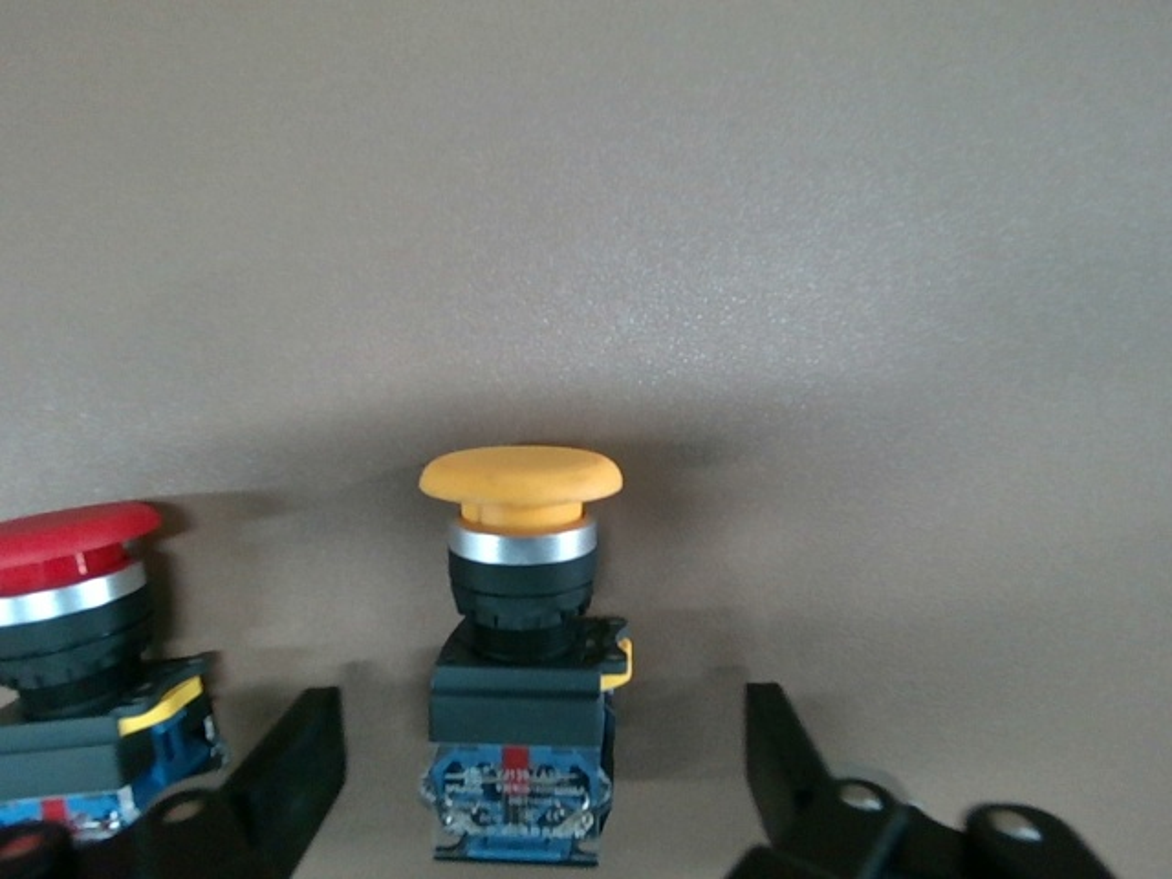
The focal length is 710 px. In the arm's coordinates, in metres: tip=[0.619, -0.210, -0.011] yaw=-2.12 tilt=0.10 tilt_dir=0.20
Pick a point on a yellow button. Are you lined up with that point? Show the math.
Yellow button: pixel (522, 632)
Going straight down, the gripper lands at: (543, 700)
Offset right in the picture ≈ -0.001 m
Offset up in the picture ≈ 0.024 m
Picture right, in the arm's axes = (cos(yaw), sin(yaw)) = (cos(-2.12), sin(-2.12)) = (-0.522, -0.853)
Picture up, in the arm's axes = (-sin(yaw), cos(yaw)) = (0.853, -0.522)
Move = offset right × picture right + offset up × picture up = -0.001 × (-0.522, -0.853) + 0.024 × (0.853, -0.522) = (0.021, -0.012) m
Goal = tip + move = (0.619, -0.210) + (0.021, -0.012) = (0.640, -0.222) m
Length of the move = √(0.021² + (-0.012)²) = 0.024 m
Lined up (within 0.02 m)? 0.024 ≥ 0.02, so no
